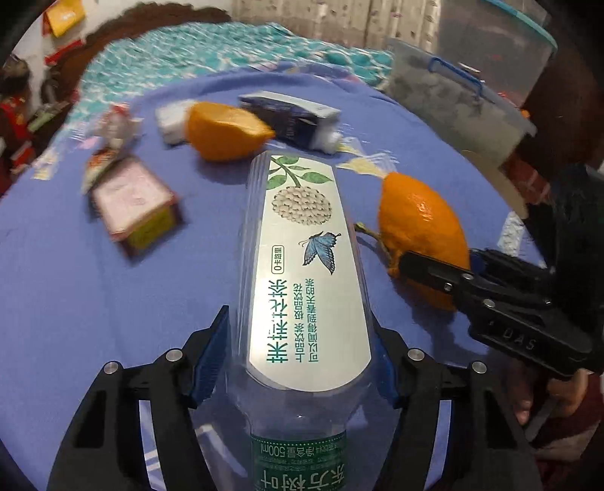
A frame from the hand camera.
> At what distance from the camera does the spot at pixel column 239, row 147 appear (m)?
about 0.187 meters
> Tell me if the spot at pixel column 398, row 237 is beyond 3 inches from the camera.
yep
